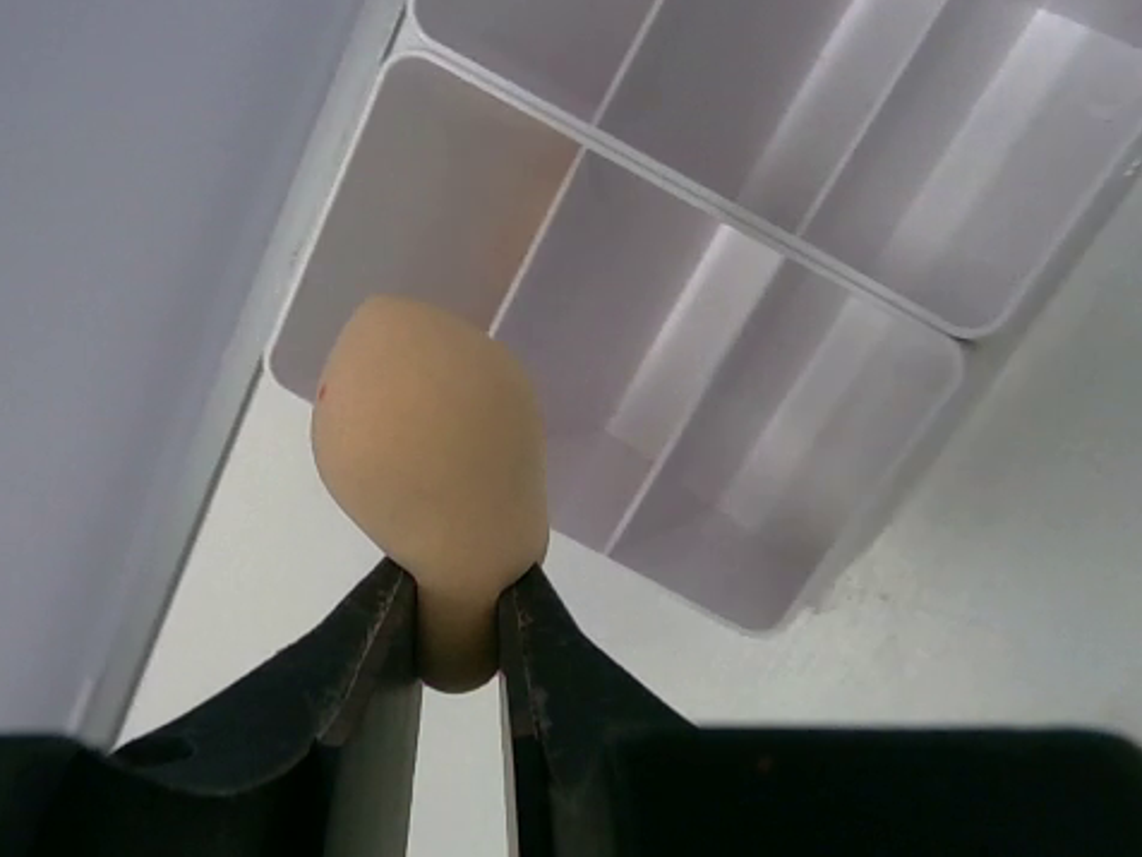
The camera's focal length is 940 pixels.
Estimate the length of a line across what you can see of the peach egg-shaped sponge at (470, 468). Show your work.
Physical span ≈ 3.1 cm
Edges: (360, 527), (542, 431)
Span in the image = √((542 − 360)² + (527 − 431)²) = 206 px
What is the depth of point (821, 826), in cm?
3.2
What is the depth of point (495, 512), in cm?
13.0
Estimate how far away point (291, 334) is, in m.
0.257
